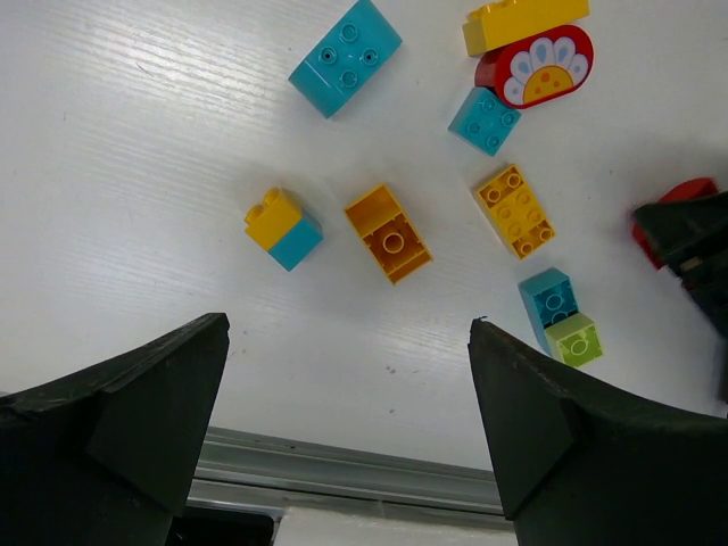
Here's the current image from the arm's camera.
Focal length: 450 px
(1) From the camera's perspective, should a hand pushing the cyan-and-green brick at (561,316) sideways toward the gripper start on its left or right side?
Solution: Right
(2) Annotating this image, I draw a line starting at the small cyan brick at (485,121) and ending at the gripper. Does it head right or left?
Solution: Left
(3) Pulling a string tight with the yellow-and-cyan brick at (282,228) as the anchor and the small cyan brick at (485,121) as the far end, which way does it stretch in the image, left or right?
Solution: Right
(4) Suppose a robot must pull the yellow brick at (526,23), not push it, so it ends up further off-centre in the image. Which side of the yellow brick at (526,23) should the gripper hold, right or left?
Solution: Right
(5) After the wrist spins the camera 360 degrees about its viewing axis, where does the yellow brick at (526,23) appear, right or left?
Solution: Right
